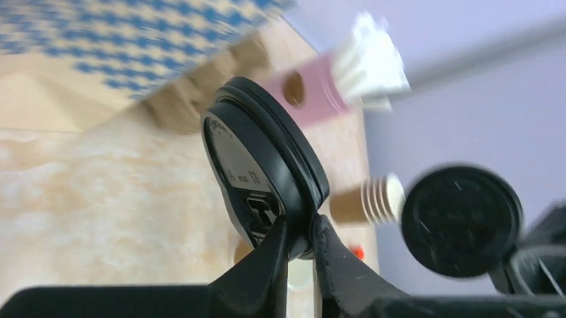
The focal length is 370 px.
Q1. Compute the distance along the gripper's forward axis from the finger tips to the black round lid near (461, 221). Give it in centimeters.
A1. 6.8

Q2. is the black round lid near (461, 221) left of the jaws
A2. no

